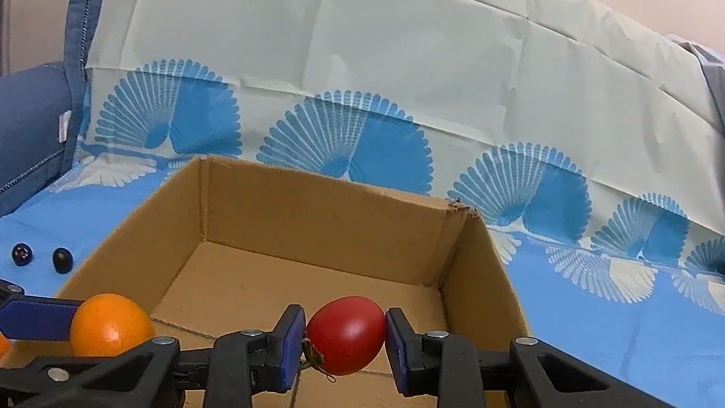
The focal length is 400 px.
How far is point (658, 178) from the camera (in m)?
0.588
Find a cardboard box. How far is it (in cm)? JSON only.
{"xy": [327, 204], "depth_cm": 39.1}
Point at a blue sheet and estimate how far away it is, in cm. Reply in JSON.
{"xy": [619, 345], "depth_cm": 41.3}
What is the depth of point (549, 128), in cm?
58.3
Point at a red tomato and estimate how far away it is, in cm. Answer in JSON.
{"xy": [346, 334], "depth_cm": 13.4}
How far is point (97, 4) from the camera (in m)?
0.547
